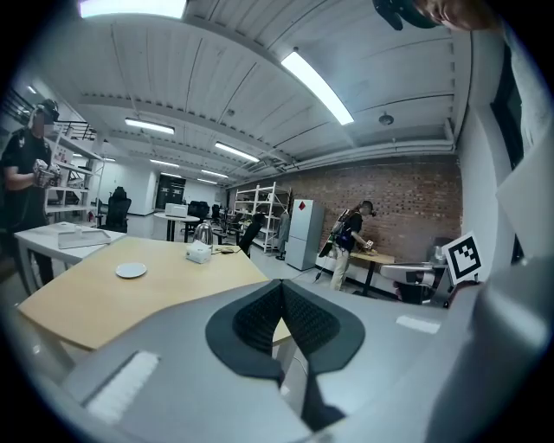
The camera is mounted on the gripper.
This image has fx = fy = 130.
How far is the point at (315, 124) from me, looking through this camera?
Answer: roughly 208.3 centimeters
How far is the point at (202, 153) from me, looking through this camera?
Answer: roughly 374.1 centimeters
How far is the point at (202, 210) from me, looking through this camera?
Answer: roughly 390.4 centimeters
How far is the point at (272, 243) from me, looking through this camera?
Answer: roughly 359.5 centimeters
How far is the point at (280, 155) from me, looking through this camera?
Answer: roughly 339.9 centimeters
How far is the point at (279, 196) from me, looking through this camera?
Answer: roughly 429.7 centimeters
